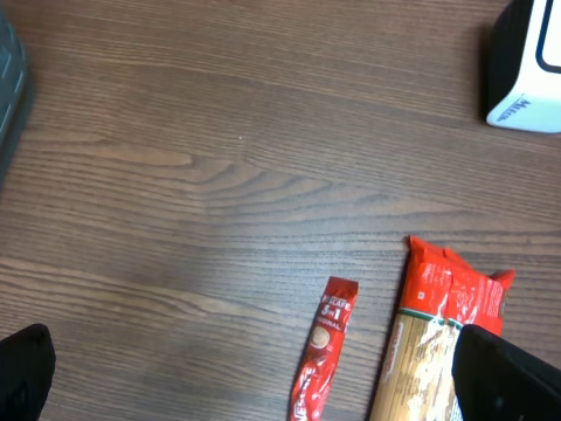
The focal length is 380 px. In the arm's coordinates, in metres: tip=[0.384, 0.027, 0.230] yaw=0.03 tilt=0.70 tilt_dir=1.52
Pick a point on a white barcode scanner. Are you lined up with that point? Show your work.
White barcode scanner: at (554, 75)
Spot straight below the gripper: (228, 318)
Error right in the image ≈ 0.272 m
Error up in the image ≈ 0.204 m
Image right, in the arm's axes = (cos(yaw), sin(yaw)) = (cos(0.03), sin(0.03)) = (1.000, 0.030)
Image up, in the arm's axes = (-sin(yaw), cos(yaw)) = (-0.030, 1.000)
Move = error right · image right + error up · image up = 0.272 · (1.000, 0.030) + 0.204 · (-0.030, 1.000) = (0.266, 0.212) m
New position = tip + move = (0.384, 0.027) + (0.266, 0.212) = (0.650, 0.239) m
Distance to move = √(0.266² + 0.212²) = 0.340 m
Lined up (within 0.02 m)? 0.340 ≥ 0.02, so no
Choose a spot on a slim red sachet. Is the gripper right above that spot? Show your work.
Slim red sachet: at (310, 392)
Spot straight below the gripper: (228, 318)
Error right in the image ≈ 0.067 m
Error up in the image ≈ -0.057 m
Image right, in the arm's axes = (cos(yaw), sin(yaw)) = (cos(0.03), sin(0.03)) = (1.000, 0.030)
Image up, in the arm's axes = (-sin(yaw), cos(yaw)) = (-0.030, 1.000)
Move = error right · image right + error up · image up = 0.067 · (1.000, 0.030) + (-0.057) · (-0.030, 1.000) = (0.069, -0.055) m
New position = tip + move = (0.384, 0.027) + (0.069, -0.055) = (0.453, -0.028) m
Distance to move = √(0.069² + (-0.055)²) = 0.088 m
Lined up (within 0.02 m)? 0.088 ≥ 0.02, so no
